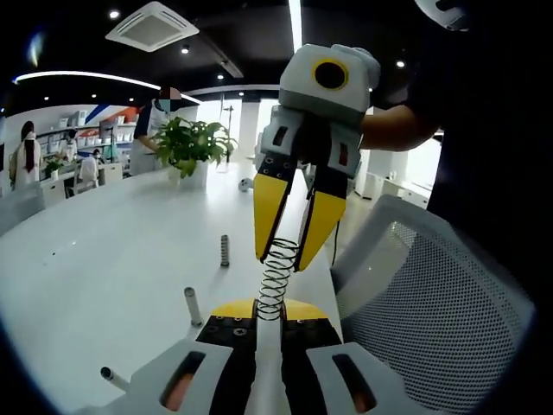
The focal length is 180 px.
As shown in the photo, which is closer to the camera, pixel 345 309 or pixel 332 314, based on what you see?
pixel 332 314

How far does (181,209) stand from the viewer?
1.689 feet

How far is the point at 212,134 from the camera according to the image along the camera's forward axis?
70.8cm

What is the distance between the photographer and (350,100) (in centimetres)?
11.4

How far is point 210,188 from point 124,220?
1.405ft

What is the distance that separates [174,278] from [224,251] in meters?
0.094

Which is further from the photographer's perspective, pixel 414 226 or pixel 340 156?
pixel 414 226

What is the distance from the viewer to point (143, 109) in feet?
3.401

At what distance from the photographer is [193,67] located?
306.6cm

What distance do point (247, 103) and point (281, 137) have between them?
18.087ft

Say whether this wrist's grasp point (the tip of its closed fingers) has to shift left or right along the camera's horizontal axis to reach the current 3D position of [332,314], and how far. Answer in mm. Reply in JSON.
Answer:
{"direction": "right", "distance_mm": 76}

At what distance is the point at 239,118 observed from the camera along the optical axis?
4.684 metres

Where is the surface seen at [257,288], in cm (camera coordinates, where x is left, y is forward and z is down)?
(2.3, 25.2, 10.7)

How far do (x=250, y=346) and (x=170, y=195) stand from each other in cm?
71.4

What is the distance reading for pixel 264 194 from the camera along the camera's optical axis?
10.2 centimetres

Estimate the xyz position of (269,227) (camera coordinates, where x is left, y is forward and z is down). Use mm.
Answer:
(2, 94, 6)

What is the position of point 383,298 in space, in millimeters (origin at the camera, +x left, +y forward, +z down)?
(-149, 197, 113)

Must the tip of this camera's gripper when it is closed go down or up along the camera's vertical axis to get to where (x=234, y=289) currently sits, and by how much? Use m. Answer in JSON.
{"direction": "down", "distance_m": 0.048}

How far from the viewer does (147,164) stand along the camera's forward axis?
3.929 feet

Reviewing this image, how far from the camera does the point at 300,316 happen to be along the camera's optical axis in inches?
3.34

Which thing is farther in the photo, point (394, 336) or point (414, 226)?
point (414, 226)

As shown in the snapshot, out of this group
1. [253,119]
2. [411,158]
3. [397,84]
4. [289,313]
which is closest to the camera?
[289,313]

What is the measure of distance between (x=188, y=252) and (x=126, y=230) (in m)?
0.209

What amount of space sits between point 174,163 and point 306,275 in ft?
2.319

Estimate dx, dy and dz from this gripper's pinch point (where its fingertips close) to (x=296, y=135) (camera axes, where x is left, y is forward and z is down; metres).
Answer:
(-0.014, 0.014, -0.120)

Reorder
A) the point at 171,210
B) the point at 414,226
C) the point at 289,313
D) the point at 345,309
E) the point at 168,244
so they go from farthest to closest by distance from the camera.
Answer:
1. the point at 171,210
2. the point at 168,244
3. the point at 345,309
4. the point at 414,226
5. the point at 289,313

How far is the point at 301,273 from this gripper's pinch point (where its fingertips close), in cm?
18.9
